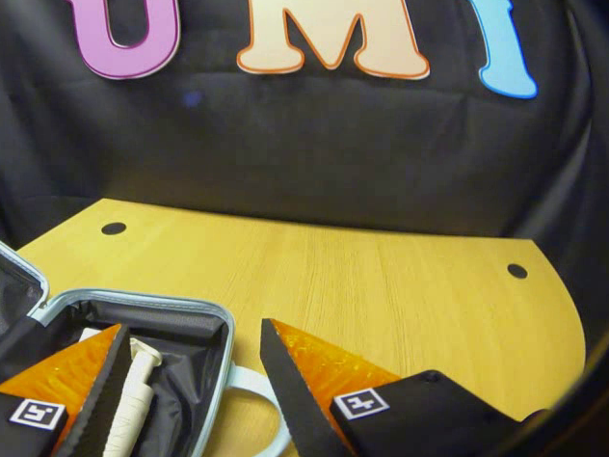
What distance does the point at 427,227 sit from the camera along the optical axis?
26.43 inches

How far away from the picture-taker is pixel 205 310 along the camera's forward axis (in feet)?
1.047

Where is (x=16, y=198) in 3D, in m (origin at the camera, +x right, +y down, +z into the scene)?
(-0.769, -0.076, 0.566)

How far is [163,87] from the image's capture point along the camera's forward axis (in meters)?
0.488

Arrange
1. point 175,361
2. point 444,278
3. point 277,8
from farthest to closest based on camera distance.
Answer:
1. point 444,278
2. point 277,8
3. point 175,361

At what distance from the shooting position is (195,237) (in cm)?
56.3

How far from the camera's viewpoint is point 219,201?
63.5cm

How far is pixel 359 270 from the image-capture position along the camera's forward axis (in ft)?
1.796

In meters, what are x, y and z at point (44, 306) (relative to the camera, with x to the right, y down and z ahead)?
(-0.290, 0.119, 0.258)

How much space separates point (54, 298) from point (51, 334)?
0.172 ft

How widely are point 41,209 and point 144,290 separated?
528mm

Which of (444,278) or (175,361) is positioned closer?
(175,361)

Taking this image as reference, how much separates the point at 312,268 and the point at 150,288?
27.0 centimetres

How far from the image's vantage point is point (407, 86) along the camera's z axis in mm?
511

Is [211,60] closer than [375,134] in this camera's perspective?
Yes

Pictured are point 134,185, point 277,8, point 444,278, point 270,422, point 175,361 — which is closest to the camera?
point 270,422

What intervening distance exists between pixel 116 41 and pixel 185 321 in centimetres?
60.2

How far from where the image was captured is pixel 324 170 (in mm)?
599

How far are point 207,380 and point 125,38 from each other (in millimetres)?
676

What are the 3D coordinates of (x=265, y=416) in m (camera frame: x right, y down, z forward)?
(-0.017, 0.222, 0.267)

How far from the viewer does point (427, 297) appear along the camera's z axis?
0.495m

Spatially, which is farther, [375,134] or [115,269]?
[375,134]

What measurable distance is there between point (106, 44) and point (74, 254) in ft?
1.643
